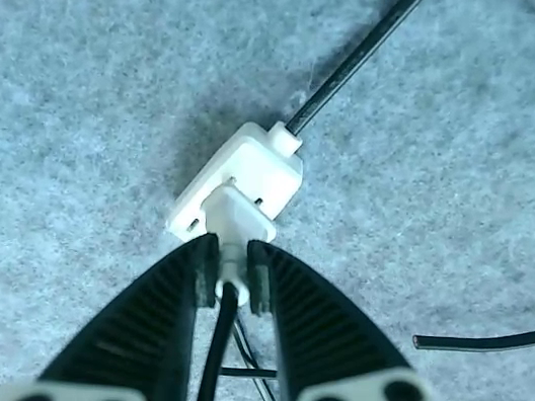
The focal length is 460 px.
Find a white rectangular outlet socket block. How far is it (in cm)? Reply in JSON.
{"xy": [256, 160], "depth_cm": 15.3}
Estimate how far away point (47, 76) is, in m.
0.164
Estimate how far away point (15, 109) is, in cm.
17.1
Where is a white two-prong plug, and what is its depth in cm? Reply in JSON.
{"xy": [233, 201], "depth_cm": 15.1}
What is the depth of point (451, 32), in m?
0.146
